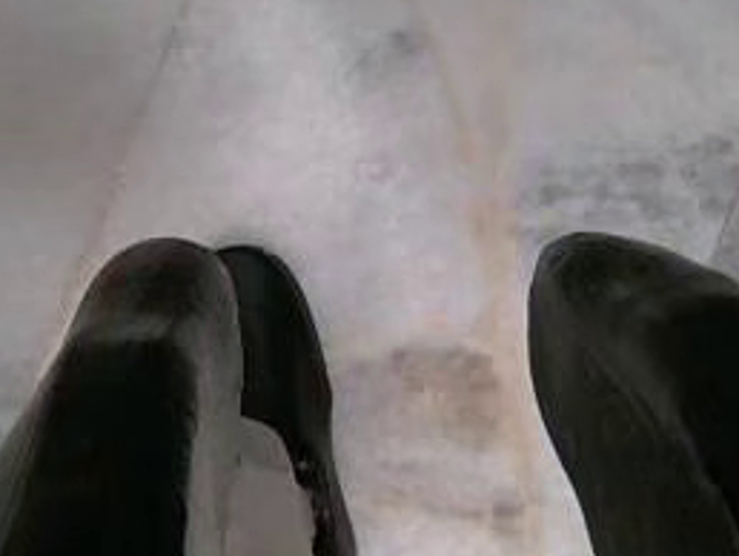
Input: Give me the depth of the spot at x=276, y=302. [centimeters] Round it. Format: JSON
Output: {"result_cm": 62}
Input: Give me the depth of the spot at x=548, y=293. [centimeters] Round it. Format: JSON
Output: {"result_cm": 10}
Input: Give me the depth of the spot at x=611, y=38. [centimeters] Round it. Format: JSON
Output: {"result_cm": 64}
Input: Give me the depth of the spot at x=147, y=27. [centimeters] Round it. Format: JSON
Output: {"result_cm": 63}
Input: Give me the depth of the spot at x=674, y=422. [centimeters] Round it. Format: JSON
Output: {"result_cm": 7}
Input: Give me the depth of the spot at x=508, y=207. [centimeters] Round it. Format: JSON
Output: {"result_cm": 64}
